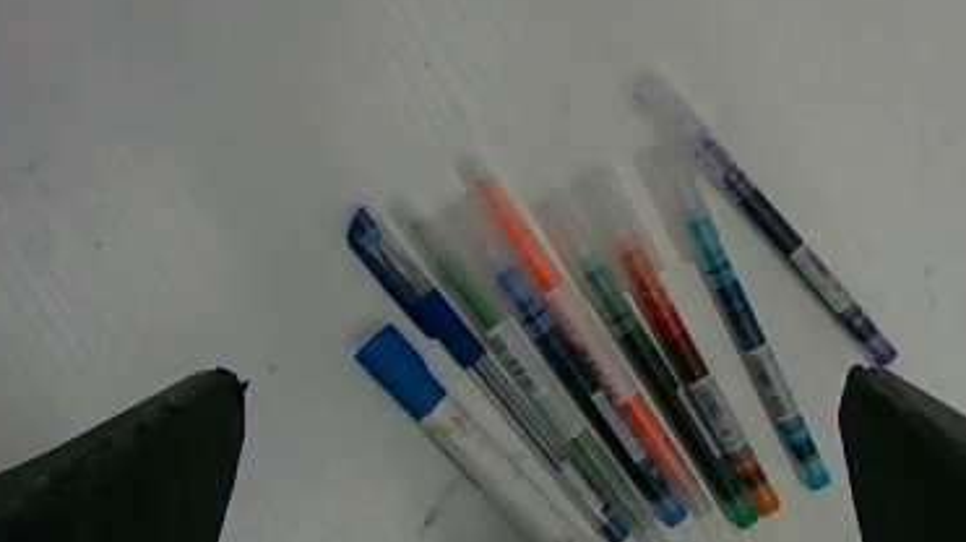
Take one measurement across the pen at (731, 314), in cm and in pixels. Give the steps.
True span ~ 14.0 cm
Opposite edges: (657, 150), (811, 489)
Span in the image = sqrt((811 - 657)**2 + (489 - 150)**2) = 372 px
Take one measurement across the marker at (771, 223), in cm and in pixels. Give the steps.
True span ~ 14.3 cm
Opposite edges: (641, 79), (892, 357)
Span in the image = sqrt((892 - 641)**2 + (357 - 79)**2) = 375 px
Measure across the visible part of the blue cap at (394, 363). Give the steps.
True span ~ 3.2 cm
Opposite edges: (370, 337), (434, 406)
Span in the image = sqrt((434 - 370)**2 + (406 - 337)**2) = 94 px
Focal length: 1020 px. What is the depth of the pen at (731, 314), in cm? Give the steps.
Distance = focal length * true span / span in the image = 1020 * 14.0 / 372 = 38.4 cm
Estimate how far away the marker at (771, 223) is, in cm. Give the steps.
Distance = focal length * true span / span in the image = 1020 * 14.3 / 375 = 38.9 cm
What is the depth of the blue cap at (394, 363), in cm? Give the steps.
Distance = focal length * true span / span in the image = 1020 * 3.2 / 94 = 34.7 cm
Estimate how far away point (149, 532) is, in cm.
11.7
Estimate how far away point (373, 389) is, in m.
0.350
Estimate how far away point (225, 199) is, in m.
0.341
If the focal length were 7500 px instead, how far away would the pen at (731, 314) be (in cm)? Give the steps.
Distance = focal length * true span / span in the image = 7500 * 14.0 / 372 = 282.3 cm
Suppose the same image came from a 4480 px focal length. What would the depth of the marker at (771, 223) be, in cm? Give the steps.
Distance = focal length * true span / span in the image = 4480 * 14.3 / 375 = 170.8 cm
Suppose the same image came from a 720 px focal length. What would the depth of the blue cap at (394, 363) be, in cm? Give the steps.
Distance = focal length * true span / span in the image = 720 * 3.2 / 94 = 24.5 cm
